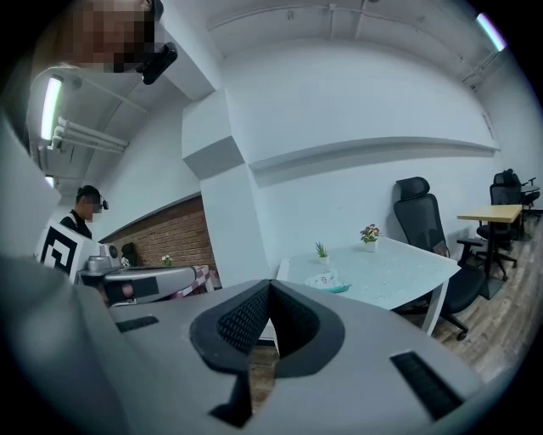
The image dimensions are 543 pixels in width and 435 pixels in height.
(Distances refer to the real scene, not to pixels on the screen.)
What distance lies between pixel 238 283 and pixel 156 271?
894mm

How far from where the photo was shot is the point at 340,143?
744 millimetres

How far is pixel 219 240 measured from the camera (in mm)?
891

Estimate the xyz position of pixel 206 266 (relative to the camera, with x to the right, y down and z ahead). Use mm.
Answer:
(-619, 484, 1106)

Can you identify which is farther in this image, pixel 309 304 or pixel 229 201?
pixel 229 201

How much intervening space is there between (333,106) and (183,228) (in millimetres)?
1723

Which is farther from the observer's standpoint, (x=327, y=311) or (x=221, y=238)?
(x=221, y=238)

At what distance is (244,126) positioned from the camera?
83.5 centimetres

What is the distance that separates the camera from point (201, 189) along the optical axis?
2.980 ft

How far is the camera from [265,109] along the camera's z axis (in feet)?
2.63

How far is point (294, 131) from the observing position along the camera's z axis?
778 millimetres

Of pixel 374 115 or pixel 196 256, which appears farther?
pixel 196 256

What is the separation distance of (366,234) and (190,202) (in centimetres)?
147.7

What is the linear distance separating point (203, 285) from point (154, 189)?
1.14 m

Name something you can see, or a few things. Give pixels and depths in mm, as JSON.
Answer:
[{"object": "pouch", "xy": [326, 280], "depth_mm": 441}]

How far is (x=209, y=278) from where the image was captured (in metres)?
1.09

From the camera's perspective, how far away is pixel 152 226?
1283 millimetres

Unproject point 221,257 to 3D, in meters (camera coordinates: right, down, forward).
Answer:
(-0.374, 0.313, 0.895)
